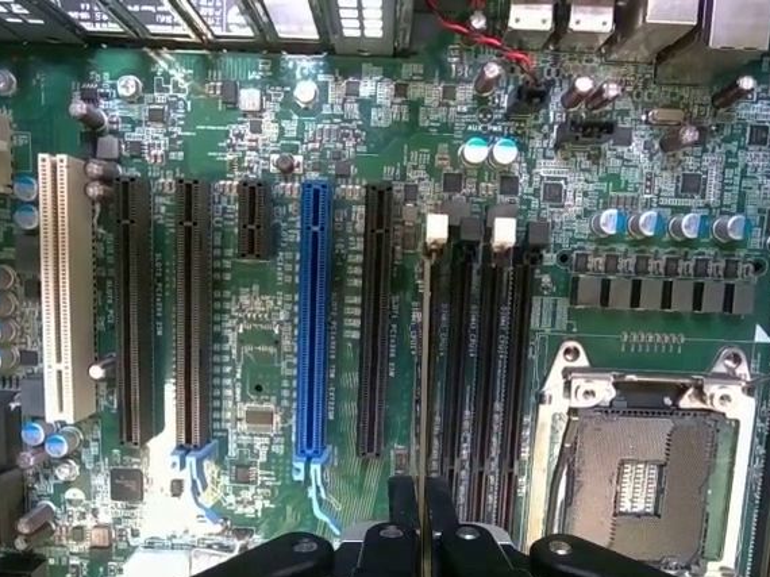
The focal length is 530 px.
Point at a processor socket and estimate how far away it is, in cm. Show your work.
Pixel: (638, 466)
Endpoints: (533, 450), (748, 471)
Size in the image = √((748 - 533)² + (471 - 450)²) = 216 px
True size ≈ 7.8 cm
Depth = focal length × true size / size in the image = 530 × 7.8 / 216 = 19.1 cm
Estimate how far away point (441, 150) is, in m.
0.176
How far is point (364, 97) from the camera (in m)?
0.174
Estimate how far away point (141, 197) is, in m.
0.173
